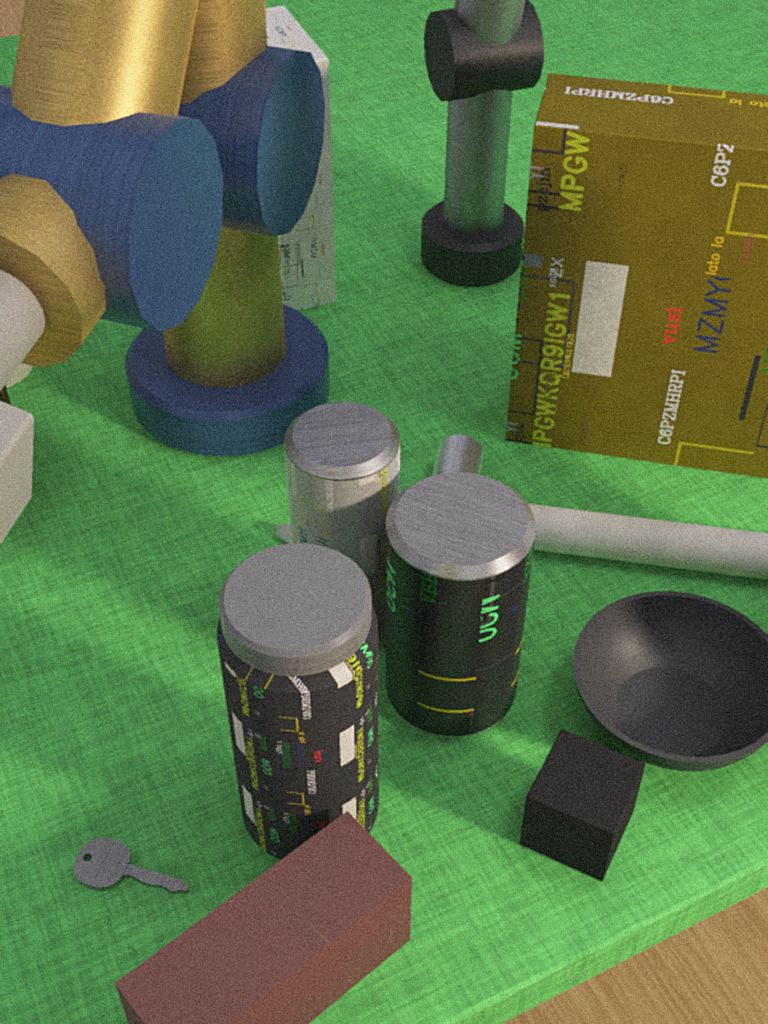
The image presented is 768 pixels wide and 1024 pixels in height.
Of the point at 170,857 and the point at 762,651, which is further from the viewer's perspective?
the point at 762,651

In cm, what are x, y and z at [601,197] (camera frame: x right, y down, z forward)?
(11.1, -16.1, 64.3)

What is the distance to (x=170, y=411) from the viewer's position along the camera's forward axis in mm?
741

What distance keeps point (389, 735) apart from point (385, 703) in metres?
0.019

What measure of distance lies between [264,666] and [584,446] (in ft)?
1.145

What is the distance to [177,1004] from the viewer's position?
46.7cm

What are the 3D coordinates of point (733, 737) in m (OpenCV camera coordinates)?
(0.168, 0.109, 0.606)

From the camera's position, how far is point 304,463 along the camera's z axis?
56.1 centimetres

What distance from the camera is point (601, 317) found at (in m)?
0.693

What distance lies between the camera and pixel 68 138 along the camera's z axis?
0.536m

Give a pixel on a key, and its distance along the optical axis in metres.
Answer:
(117,868), 0.561 metres

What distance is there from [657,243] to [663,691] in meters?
0.231

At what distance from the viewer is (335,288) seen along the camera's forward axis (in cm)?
86.6

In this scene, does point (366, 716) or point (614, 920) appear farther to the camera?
point (614, 920)

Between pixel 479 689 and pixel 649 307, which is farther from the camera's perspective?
pixel 649 307

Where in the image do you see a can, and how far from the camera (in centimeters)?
(456, 601), 54.1 centimeters

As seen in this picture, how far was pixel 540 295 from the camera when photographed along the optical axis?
2.271 ft

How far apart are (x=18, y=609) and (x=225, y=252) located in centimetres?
22.3

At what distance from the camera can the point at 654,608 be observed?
0.639 meters
